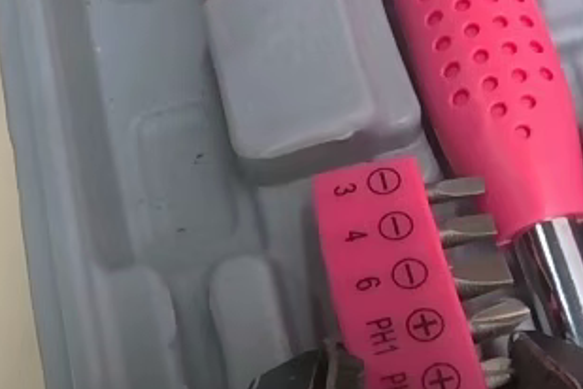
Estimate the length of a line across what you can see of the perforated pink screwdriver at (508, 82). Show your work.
Physical size: about 2.1 cm
Endpoints: (427, 108), (560, 66)
Apparent size = sqrt((560 - 427)^2 + (108 - 66)^2) = 139 px
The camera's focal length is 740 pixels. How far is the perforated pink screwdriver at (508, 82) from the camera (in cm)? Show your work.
Depth = focal length * physical size / apparent size = 740 * 2.1 / 139 = 11.2 cm
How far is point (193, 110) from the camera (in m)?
0.127
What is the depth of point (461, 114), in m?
0.113
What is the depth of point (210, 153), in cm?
12.5
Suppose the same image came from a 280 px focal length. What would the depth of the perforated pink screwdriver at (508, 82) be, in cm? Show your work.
Depth = focal length * physical size / apparent size = 280 * 2.1 / 139 = 4.2 cm
